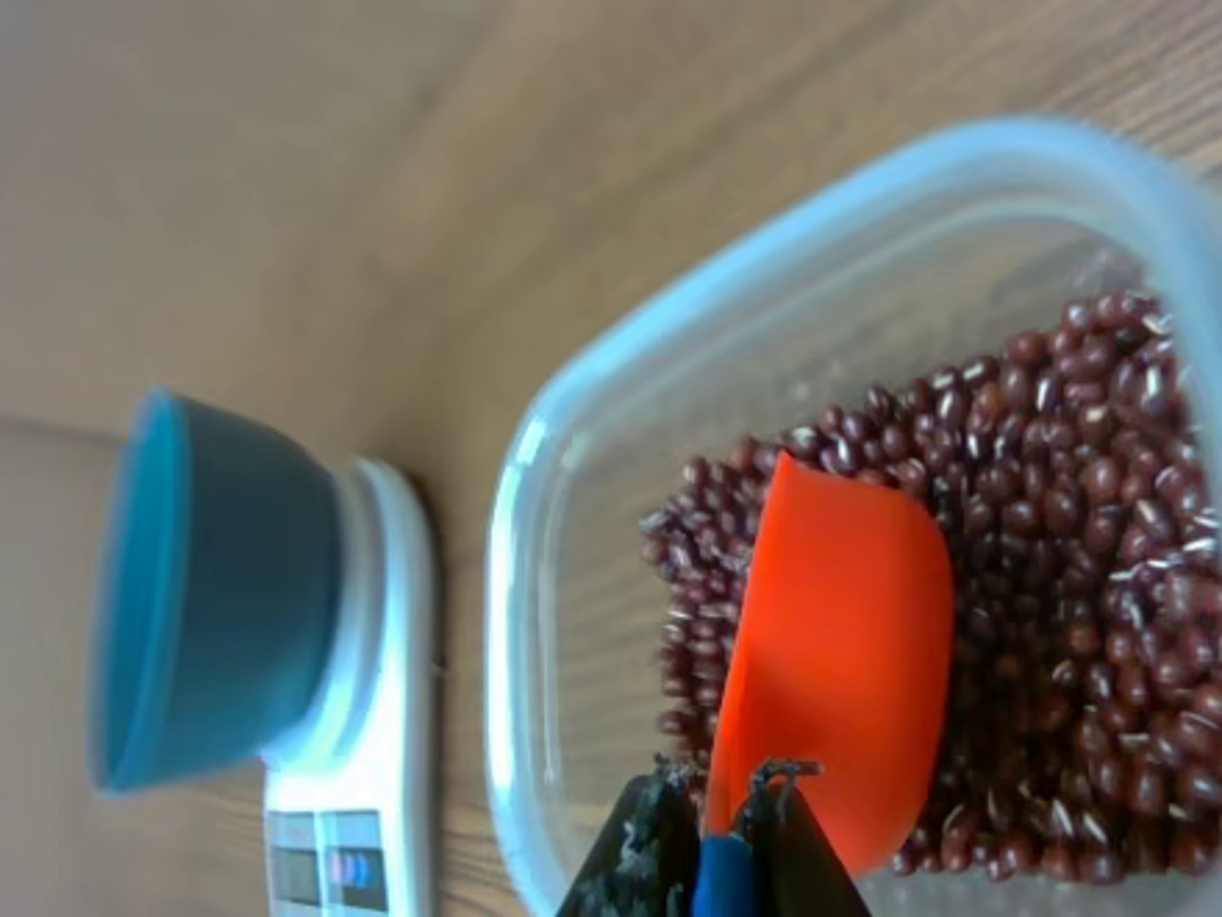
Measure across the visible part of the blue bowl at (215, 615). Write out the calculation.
Actual size ≈ 14.0 cm
Edges: (195, 773), (242, 417)
Size in the image = √((242 - 195)² + (773 - 417)²) = 359 px
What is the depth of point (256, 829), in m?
0.530
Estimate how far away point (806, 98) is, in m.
0.260
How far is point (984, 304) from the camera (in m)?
0.149
